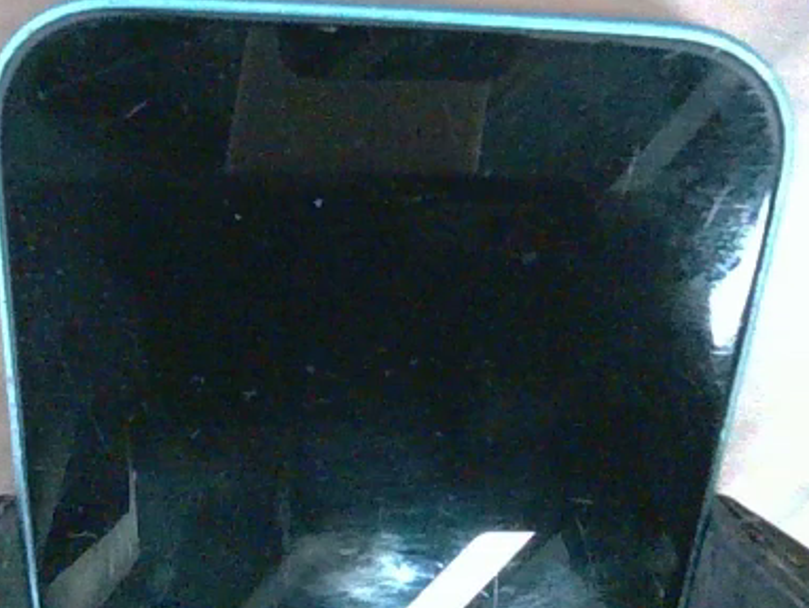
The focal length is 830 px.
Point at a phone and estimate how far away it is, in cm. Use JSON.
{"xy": [380, 291], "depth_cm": 7.8}
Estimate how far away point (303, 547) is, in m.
0.087
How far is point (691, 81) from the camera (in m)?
0.072
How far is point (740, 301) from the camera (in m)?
0.078
